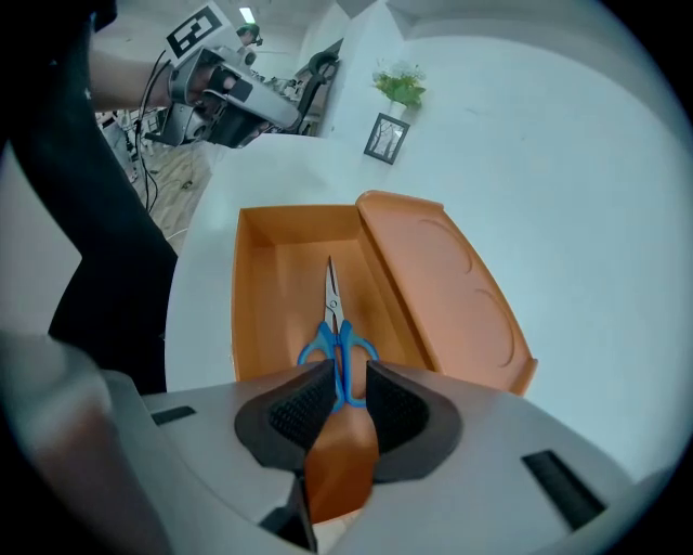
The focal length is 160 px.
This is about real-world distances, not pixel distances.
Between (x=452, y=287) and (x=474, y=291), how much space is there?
0.136ft

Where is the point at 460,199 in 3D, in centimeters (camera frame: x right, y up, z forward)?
(37.8, 25.3, 44.9)

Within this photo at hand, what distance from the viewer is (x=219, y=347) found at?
0.158 meters

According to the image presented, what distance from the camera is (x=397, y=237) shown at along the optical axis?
186 mm

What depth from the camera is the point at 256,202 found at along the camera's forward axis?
28.9 centimetres

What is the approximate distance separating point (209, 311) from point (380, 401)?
0.215 meters

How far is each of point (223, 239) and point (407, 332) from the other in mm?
302

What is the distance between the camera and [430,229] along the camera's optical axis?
0.212 m

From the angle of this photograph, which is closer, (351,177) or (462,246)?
(462,246)

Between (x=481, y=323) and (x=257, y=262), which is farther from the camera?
(x=257, y=262)

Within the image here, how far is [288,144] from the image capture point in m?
0.483

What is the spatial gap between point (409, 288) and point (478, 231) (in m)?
0.459

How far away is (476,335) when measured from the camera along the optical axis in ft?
0.462

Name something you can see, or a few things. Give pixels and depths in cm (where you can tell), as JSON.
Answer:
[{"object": "scissors", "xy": [338, 338], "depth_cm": 17.1}, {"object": "tray", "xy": [251, 305]}]

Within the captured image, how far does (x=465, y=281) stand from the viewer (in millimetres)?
177

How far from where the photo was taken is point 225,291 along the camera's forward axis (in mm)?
191

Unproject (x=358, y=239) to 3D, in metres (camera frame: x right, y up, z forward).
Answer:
(0.019, 0.058, 0.249)
